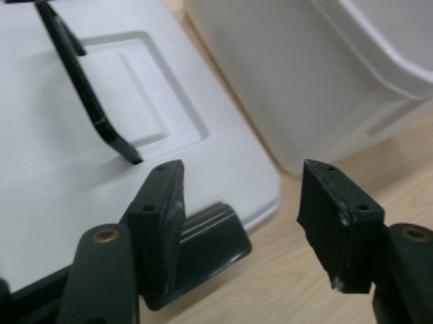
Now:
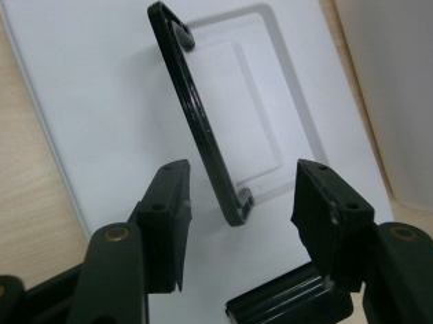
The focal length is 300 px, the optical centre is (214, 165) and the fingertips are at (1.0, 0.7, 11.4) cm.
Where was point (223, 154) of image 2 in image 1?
[120, 132]
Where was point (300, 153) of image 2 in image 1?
[184, 126]
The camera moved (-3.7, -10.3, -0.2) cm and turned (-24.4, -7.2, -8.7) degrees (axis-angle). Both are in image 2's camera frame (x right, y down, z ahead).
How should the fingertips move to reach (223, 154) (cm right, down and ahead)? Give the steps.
Match in image 1: (120, 132)
Lens distortion: small
Without the rotation = (120, 132) rotated by (24.4, 7.2, 8.7) degrees = (166, -23)
Shift in y = -23 - 154 = -177 px
Pixels from centre = -23 - 165 = -188 px
Depth = (focal length * move down - pixels from centre * move ahead) / shift = (300 * (-10.3) - (-188) * (-0.2)) / (-177) = (-3090 - 37.6) / (-177) = -3127.6 / (-177) = 17.7 cm
Right of the camera = (x - centre x) * depth / focal length = (223 - 214) * 17.7 / 300 = 0.5 cm
Down from the camera = (y - centre y) * depth / focal length = (154 - 165) * 17.7 / 300 = -0.6 cm
Offset = (right, down, depth) - fingertips = (0.5, -0.6, 17.7) - (1.0, 0.7, 11.4) = (-0.5, -1.3, 6.3) cm
Between the fingers? no
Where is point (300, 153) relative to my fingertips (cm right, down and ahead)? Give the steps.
Match in image 1: (184, 126)
Lens distortion: small
Without the rotation = (184, 126) rotated by (24.4, 7.2, 8.7) degrees = (239, -22)
Shift in y = -22 - 153 = -175 px
Pixels from centre = -22 - 165 = -187 px
Depth = (focal length * move down - pixels from centre * move ahead) / shift = (300 * (-10.3) - (-187) * (-0.2)) / (-175) = (-3090 - 37.4) / (-175) = -3127.4 / (-175) = 17.9 cm
Right of the camera = (x - centre x) * depth / focal length = (300 - 214) * 17.9 / 300 = 5.1 cm
Down from the camera = (y - centre y) * depth / focal length = (153 - 165) * 17.9 / 300 = -0.7 cm
Offset = (right, down, depth) - fingertips = (5.1, -0.7, 17.9) - (1.0, 0.7, 11.4) = (4.1, -1.4, 6.5) cm
Between the fingers? no
